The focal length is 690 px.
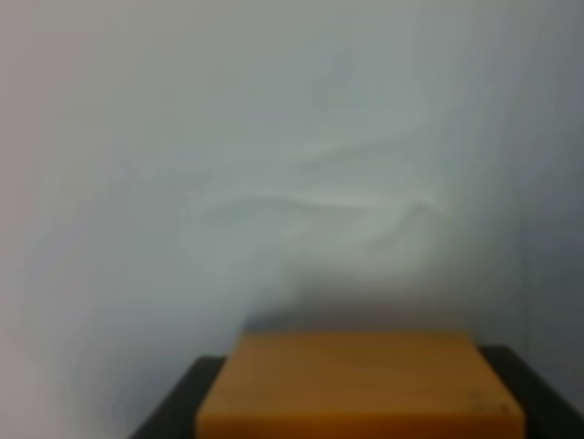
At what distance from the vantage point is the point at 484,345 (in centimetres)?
12.1

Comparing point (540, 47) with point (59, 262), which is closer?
point (540, 47)

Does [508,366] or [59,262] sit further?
[59,262]

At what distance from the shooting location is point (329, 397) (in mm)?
105

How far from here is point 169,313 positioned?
0.13m

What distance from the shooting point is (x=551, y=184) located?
112mm

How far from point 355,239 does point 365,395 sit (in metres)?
0.03

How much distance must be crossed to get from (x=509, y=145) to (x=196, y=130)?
0.180 feet

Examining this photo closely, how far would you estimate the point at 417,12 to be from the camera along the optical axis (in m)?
0.11

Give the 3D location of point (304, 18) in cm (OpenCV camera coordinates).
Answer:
(0.2, -3.4, 11.9)

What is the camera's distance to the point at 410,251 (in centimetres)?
12.1

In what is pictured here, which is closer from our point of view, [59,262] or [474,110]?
[474,110]

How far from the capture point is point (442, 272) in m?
0.12

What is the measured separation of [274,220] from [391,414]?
0.04m

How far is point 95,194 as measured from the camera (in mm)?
132

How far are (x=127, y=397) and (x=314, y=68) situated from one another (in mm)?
61

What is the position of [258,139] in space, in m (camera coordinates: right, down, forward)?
(-0.006, -0.014, 0.124)

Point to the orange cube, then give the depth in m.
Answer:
(358,414), 0.099 m
